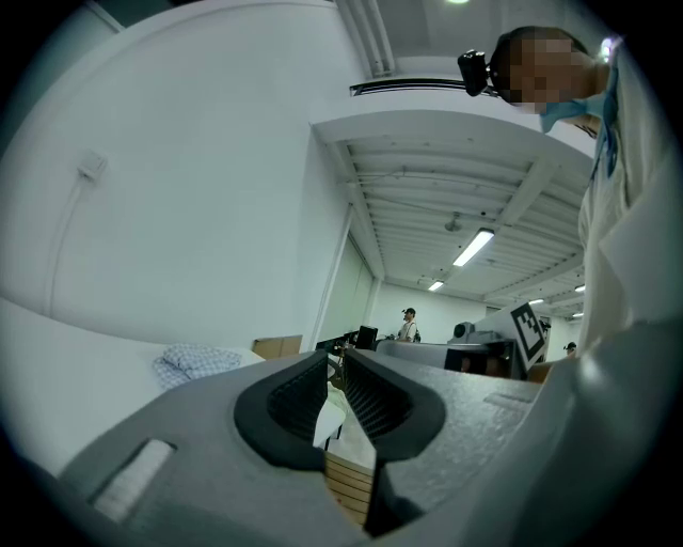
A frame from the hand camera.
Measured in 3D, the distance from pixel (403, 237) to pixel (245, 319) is 286.6 cm.
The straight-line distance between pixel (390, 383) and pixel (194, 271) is 86.1 cm.
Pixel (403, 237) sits 292.1 cm from the camera.
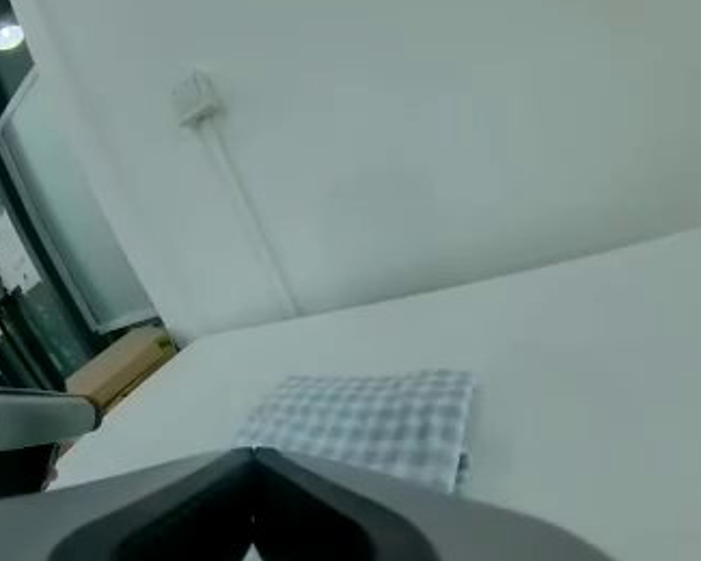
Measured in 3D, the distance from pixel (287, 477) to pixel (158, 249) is 76.4 cm.
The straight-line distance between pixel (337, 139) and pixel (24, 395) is 56.4 cm.
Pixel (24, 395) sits 12.2 cm from the camera.
